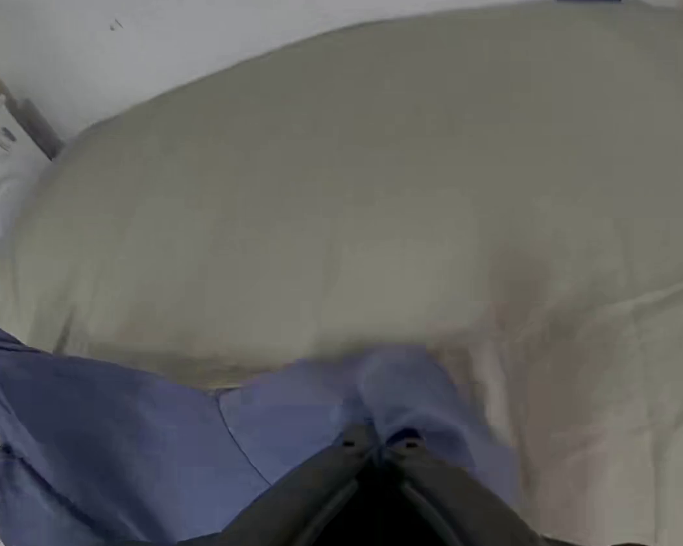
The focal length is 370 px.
- From the camera's viewpoint, is the spot at pixel [131, 36] closer in than the spot at pixel [538, 99]? Answer yes or no.
- No.
- Is it more than 130 centimetres from the camera to the spot at pixel [85, 240]? Answer yes or no.
- No.
- How far away does the spot at pixel [436, 85] sit from the point where this was shot, in cm? No need to be exact.
- The scene depth at the spot at pixel [436, 85] is 47 centimetres.
- Can you tell how far the spot at pixel [141, 302] is from the camera, in cm? No need to be exact.
- The spot at pixel [141, 302] sits 42 centimetres from the camera.
- Find the depth of the spot at pixel [140, 336]. (in cm) No need to be exact.
- The spot at pixel [140, 336] sits 39 centimetres from the camera.
- What's the depth to the spot at pixel [104, 220], in cm? No need to be exact.
- The spot at pixel [104, 220] has a depth from the camera of 58 centimetres.
